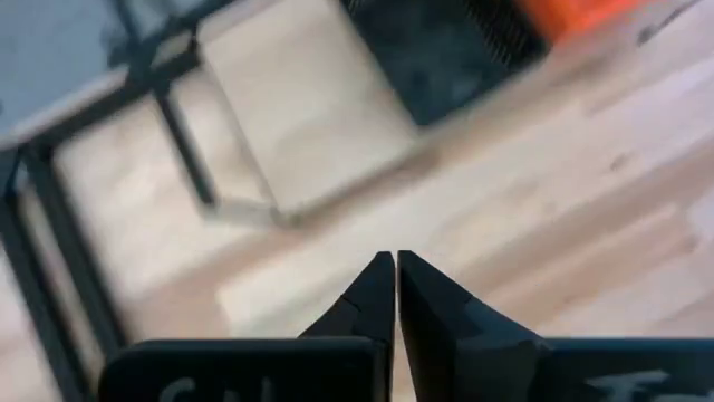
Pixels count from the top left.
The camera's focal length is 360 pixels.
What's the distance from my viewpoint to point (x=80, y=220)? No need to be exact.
That's 16 inches.
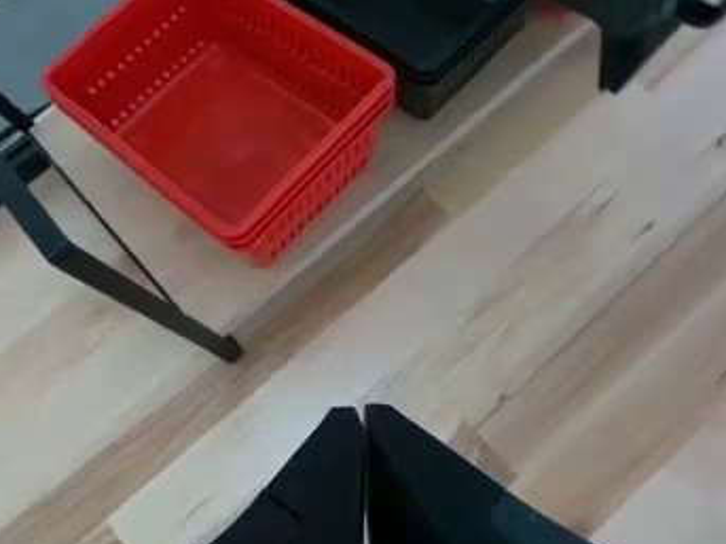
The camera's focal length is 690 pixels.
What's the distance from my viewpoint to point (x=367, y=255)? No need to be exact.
That's 17 inches.
